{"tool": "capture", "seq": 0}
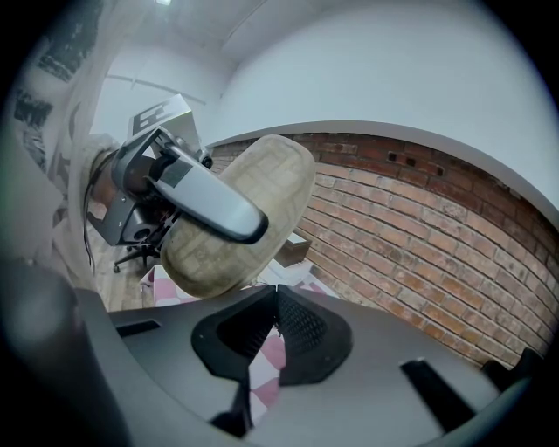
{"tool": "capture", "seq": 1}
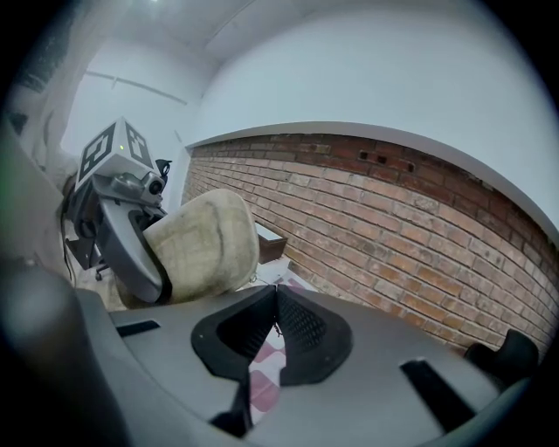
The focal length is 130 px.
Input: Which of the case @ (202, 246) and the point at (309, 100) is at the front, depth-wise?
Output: The case @ (202, 246) sits closer.
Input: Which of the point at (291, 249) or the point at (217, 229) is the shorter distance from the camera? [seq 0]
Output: The closer one is the point at (217, 229).
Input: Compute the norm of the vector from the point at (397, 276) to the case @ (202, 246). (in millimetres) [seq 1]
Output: Approximately 606 mm.
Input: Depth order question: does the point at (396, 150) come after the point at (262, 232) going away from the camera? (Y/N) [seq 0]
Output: Y
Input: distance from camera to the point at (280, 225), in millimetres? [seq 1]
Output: It's 697 mm away.
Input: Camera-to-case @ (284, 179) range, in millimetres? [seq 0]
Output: I'd estimate 109 mm.
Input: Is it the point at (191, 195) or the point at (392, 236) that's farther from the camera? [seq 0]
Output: It's the point at (392, 236).
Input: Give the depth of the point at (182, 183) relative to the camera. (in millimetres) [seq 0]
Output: Roughly 87 mm from the viewpoint.
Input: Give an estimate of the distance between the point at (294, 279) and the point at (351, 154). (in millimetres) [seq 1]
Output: 619 mm
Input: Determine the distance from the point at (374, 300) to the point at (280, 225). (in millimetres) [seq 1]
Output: Just about 552 mm.
